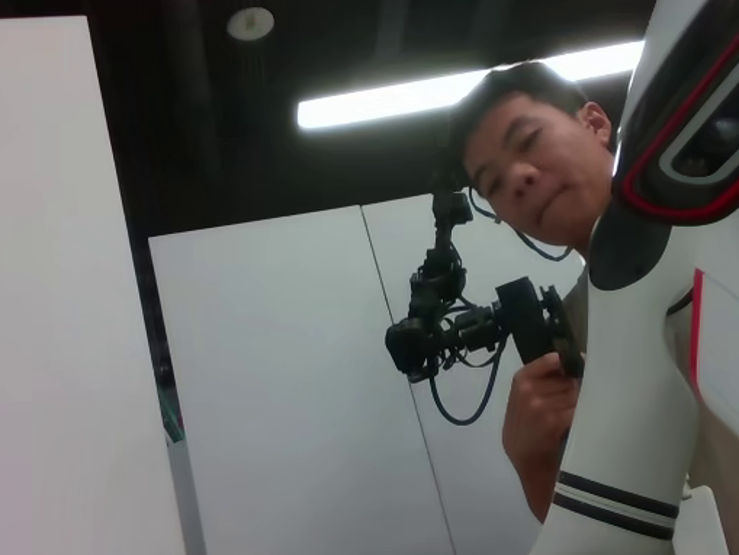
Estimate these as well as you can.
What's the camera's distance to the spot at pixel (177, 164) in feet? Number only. 15.6
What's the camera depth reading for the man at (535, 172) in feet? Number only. 3.1
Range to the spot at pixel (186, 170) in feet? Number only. 15.8
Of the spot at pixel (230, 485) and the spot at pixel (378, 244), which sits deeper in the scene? spot at pixel (378, 244)
